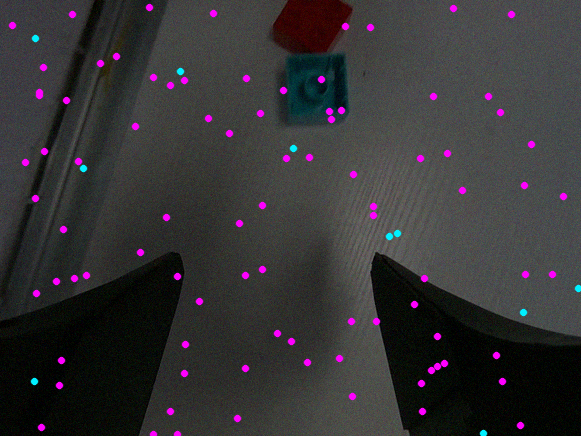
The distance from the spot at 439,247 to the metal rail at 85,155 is 21.3 cm.
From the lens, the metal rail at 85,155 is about 20.5 cm away.
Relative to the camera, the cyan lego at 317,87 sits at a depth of 18.7 cm.
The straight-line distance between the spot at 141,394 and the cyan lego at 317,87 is 15.9 cm.
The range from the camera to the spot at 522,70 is 20.5 cm.
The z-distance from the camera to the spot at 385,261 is 13.7 cm.
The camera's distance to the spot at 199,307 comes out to 20.6 cm.
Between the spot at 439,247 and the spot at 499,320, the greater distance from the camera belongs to the spot at 439,247.
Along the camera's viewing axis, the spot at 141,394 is 11.1 cm out.
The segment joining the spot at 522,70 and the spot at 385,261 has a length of 15.8 cm.
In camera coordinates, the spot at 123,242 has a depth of 20.5 cm.
